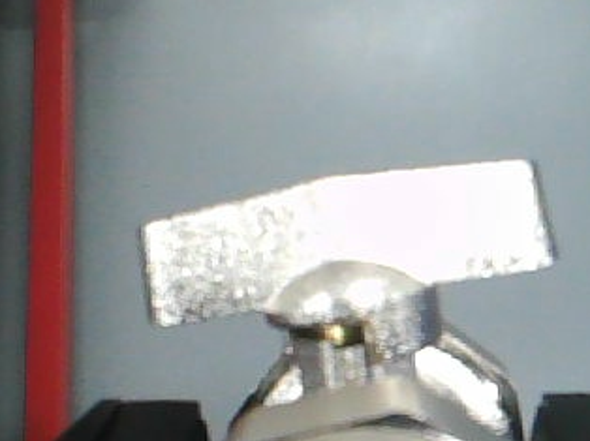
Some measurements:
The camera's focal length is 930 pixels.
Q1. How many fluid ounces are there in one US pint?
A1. 16 fluid ounces

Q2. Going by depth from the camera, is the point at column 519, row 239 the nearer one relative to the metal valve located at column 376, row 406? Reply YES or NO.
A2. NO.

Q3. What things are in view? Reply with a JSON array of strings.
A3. ["metal valve with a flat handle", "red bar", "black gripper fingers", "grey-blue surface"]

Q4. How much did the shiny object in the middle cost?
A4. I can't tell its price from the photo.

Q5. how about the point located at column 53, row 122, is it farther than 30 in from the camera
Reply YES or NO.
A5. YES.

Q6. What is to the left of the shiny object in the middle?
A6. A red vertical bar

